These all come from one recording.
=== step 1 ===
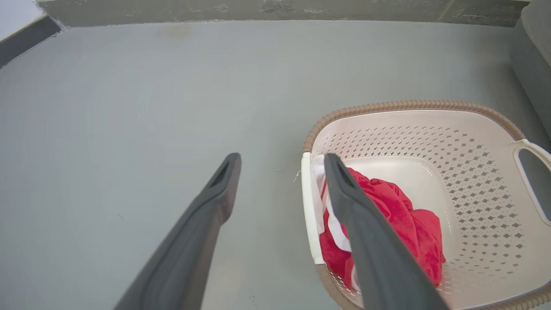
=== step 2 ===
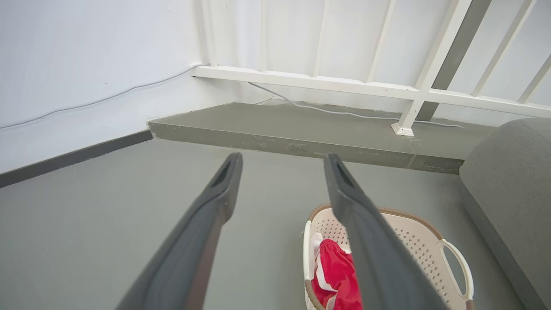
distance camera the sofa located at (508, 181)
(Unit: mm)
470

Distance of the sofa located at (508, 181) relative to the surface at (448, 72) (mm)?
613

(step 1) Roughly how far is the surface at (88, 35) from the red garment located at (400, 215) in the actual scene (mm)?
793

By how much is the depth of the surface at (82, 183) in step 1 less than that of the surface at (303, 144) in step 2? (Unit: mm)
414

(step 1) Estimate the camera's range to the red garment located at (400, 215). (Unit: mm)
236

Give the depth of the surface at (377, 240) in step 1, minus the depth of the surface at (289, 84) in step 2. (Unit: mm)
-733

